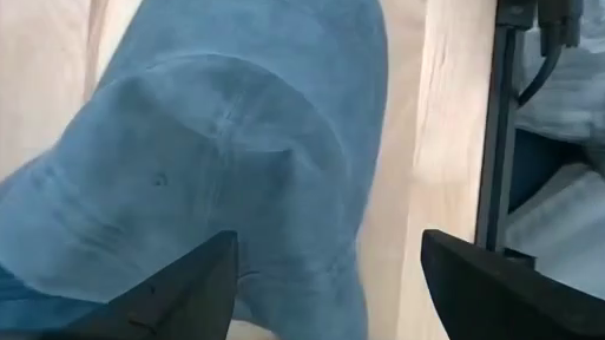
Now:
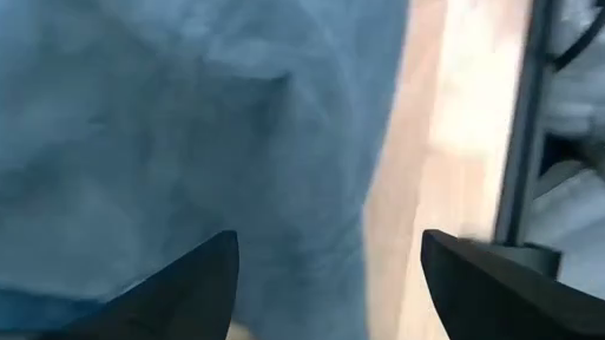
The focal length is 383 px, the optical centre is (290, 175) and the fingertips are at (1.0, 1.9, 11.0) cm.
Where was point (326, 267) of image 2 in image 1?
[325, 281]
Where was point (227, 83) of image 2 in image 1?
[245, 154]
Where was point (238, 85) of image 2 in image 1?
[257, 156]
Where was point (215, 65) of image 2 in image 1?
[236, 144]
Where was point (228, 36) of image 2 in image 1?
[248, 125]
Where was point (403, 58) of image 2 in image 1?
[386, 108]
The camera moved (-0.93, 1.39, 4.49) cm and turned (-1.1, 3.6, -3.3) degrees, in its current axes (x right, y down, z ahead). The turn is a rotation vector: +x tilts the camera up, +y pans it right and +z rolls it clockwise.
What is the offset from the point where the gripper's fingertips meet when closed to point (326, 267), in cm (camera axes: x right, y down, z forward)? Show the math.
In image 1: (325, 281)
Lens distortion: small
With the camera's turn undone = (325, 281) rotated by (1.1, -3.6, 3.3) degrees = (295, 274)
Parallax in x = 295 - 326 = -31 px
Pixels from centre = 295 - 290 = 5 px
Depth = (focal length * move right - pixels from centre * move ahead) / parallax = (383 * (-0.93) - 5 * 4.49) / (-31) = (-356.19 - 22.45) / (-31) = -378.64 / (-31) = 12.2 cm
Right of the camera = (x - centre x) * depth / focal length = (326 - 290) * 12.2 / 383 = 1.1 cm
Down from the camera = (y - centre y) * depth / focal length = (267 - 175) * 12.2 / 383 = 2.9 cm
From the fingertips = (right, down, depth) - fingertips = (1.1, 2.9, 12.2) - (1.0, 1.9, 11.0) = (0.1, 1.0, 1.2) cm
Would the fingertips close on that exact spot? maybe
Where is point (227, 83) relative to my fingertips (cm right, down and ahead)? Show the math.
In image 1: (245, 154)
Lens distortion: small
With the camera's turn undone = (245, 154) rotated by (1.1, -3.6, 3.3) degrees = (222, 143)
Parallax in y = 143 - 83 = 60 px
Pixels from centre = 143 - 175 = -32 px
Depth = (focal length * move down - pixels from centre * move ahead) / parallax = (383 * 1.39 - (-32) * 4.49) / 60 = (532.37 - (-143.68)) / 60 = 676.05 / 60 = 11.3 cm
Right of the camera = (x - centre x) * depth / focal length = (227 - 290) * 11.3 / 383 = -1.9 cm
Down from the camera = (y - centre y) * depth / focal length = (83 - 175) * 11.3 / 383 = -2.7 cm
From the fingertips = (right, down, depth) - fingertips = (-1.9, -2.7, 11.3) - (1.0, 1.9, 11.0) = (-2.9, -4.6, 0.3) cm
Would the fingertips close on that exact spot? no
